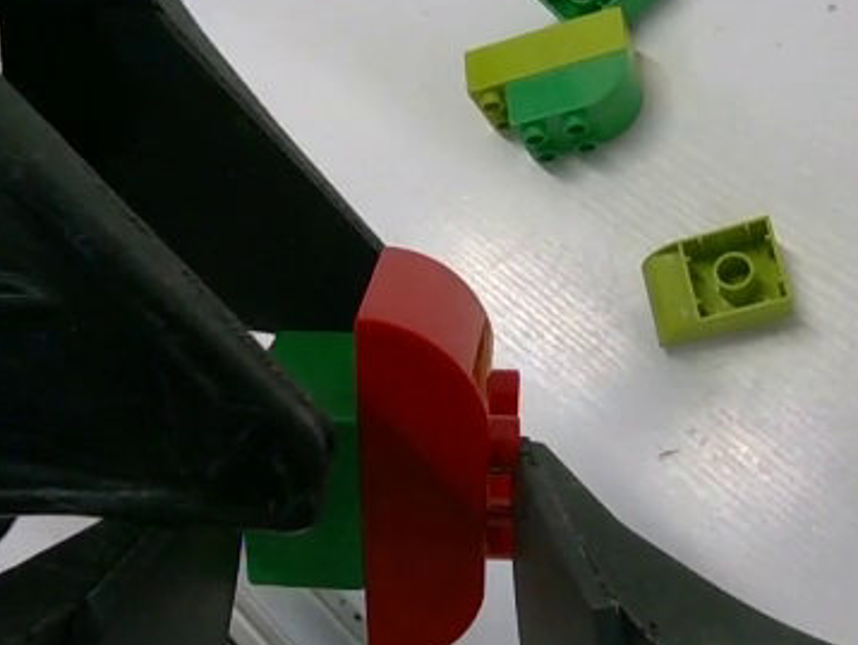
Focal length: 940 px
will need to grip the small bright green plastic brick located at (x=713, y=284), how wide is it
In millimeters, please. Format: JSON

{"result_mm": 45}

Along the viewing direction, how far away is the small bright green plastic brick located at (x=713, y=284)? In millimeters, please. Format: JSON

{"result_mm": 330}

